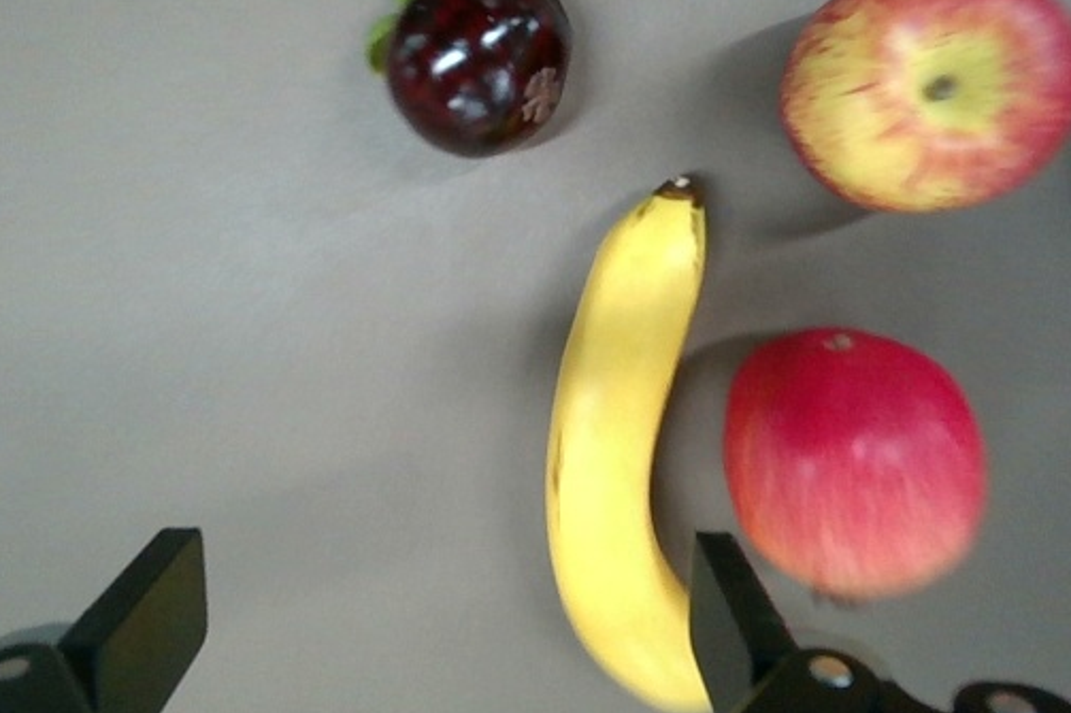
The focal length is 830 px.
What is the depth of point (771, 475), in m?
0.246
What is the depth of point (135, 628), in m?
0.122
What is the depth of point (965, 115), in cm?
21.4
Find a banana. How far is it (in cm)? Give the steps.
Position in the image: (620, 448)
Edge pixels: (624, 216), (628, 690)
Size in the image = √((628 - 624)² + (690 - 216)²) = 474 px
Physical size ≈ 16.6 cm
Distance from the camera = focal length × physical size / size in the image = 830 × 16.6 / 474 = 29.1 cm
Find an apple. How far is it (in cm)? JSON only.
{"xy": [937, 81], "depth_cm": 21.4}
